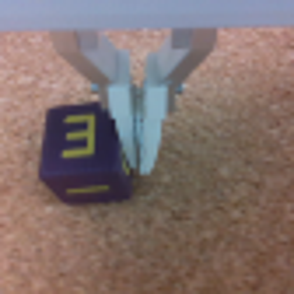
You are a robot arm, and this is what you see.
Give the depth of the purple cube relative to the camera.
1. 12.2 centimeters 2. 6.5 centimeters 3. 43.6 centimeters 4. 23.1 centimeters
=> 4
